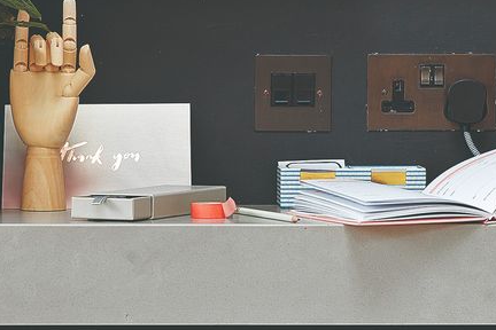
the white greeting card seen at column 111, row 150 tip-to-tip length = 0.7 feet
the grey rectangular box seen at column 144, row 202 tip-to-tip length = 0.5 feet
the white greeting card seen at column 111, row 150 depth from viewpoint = 6.2 feet
